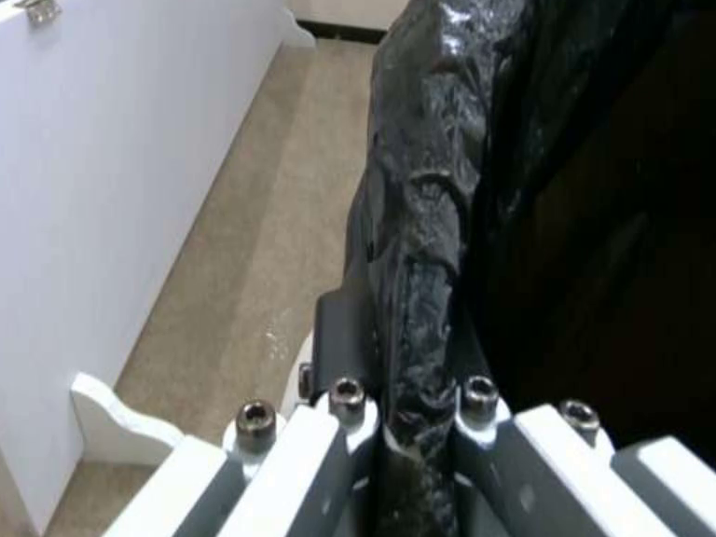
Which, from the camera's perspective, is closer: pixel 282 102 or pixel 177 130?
pixel 177 130

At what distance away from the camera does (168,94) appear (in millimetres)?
785

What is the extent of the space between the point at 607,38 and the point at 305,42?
1.84 meters

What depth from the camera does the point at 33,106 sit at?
45.6cm

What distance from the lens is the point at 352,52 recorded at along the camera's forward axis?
1860 millimetres

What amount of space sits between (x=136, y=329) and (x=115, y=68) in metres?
0.30

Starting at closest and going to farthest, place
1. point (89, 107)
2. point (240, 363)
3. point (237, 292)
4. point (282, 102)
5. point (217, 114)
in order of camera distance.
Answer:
point (89, 107) → point (240, 363) → point (237, 292) → point (217, 114) → point (282, 102)

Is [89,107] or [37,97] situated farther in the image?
[89,107]

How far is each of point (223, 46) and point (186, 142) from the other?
0.948 ft

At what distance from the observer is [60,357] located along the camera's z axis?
52.6 cm

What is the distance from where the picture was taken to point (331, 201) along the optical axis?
3.624 ft

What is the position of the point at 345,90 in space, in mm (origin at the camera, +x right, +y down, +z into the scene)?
(-44, -456, 1578)

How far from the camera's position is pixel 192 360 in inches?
29.00

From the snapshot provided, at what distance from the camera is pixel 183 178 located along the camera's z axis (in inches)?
34.86

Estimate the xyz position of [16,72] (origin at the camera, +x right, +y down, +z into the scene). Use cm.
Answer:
(-33.0, -14.2, 43.0)

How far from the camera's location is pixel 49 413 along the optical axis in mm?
511

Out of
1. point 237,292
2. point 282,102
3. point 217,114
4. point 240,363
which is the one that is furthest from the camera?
point 282,102

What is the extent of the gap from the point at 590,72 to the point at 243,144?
47.23 inches

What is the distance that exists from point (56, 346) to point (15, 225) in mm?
127

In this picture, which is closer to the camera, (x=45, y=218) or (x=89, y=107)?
(x=45, y=218)

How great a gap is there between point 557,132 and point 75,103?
1.846 ft

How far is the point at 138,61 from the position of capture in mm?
674

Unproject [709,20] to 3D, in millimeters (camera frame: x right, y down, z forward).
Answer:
(99, -52, 133)
